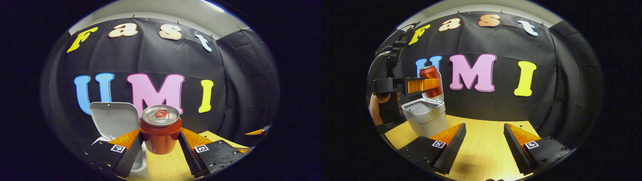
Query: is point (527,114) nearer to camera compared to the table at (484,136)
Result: No
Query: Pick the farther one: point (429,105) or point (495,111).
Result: The farther one is point (495,111).
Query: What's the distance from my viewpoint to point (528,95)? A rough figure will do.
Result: 544 mm or so.
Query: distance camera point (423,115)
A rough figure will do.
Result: Around 234 mm.
